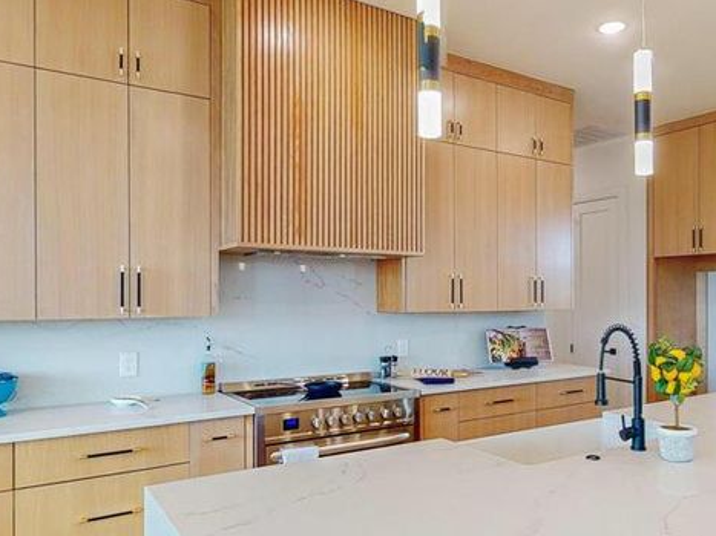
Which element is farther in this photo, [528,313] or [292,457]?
[528,313]

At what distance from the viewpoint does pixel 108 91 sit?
301cm

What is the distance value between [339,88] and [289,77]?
277mm

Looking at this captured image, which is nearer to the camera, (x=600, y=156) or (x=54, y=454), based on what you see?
(x=54, y=454)

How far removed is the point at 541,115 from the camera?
4.24 meters

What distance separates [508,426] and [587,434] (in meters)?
1.41

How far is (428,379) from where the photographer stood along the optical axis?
3673 millimetres

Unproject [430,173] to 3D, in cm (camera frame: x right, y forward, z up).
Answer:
(45, 378, 56)

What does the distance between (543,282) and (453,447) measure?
98.0 inches

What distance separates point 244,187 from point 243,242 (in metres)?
0.25

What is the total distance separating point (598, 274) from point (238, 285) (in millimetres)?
3616

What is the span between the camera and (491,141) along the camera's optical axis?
4.02 m

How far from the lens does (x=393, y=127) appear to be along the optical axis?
3.45m

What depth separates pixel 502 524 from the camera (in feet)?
4.29

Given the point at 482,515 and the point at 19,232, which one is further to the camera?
the point at 19,232

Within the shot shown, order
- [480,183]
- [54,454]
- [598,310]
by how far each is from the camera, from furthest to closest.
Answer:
[598,310] > [480,183] > [54,454]

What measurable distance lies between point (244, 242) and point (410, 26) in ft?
4.91

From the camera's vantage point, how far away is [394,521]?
1360mm

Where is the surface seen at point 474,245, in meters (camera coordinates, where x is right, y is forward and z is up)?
(0.76, 3.95, 0.14)

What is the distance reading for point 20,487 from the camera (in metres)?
2.53

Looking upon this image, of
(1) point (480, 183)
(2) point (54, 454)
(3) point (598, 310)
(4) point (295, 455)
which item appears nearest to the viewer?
(4) point (295, 455)

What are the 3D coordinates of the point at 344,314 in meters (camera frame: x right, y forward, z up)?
(-0.06, 3.81, -0.28)

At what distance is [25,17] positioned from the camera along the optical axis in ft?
9.36
